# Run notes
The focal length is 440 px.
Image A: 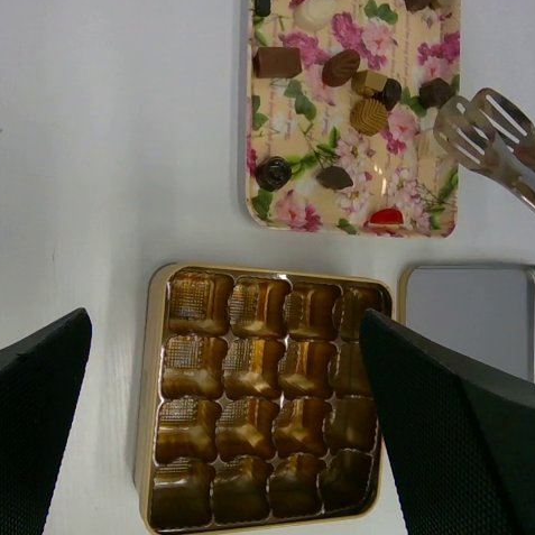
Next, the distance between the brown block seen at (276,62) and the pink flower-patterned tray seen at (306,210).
0.120 m
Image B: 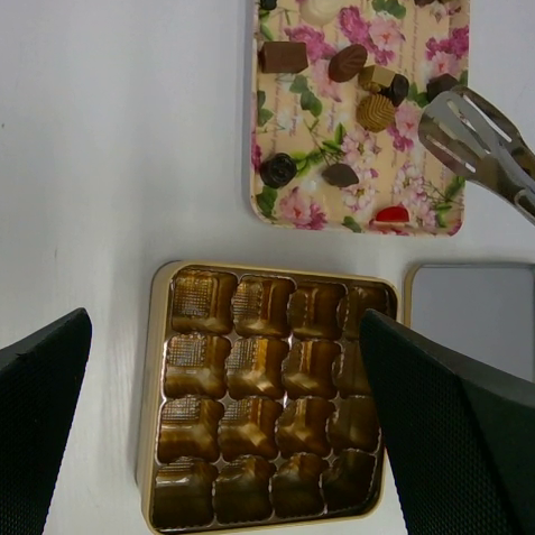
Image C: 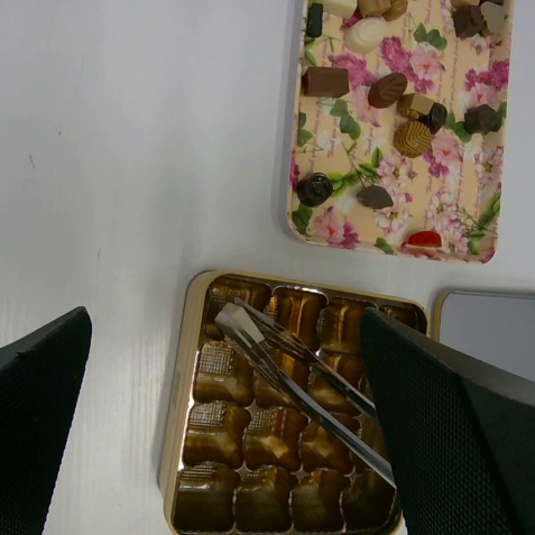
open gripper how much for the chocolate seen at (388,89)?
0.025 m
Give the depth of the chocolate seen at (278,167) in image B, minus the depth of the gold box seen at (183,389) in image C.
0.048 m
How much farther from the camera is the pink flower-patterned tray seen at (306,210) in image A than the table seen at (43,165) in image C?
0.060 m
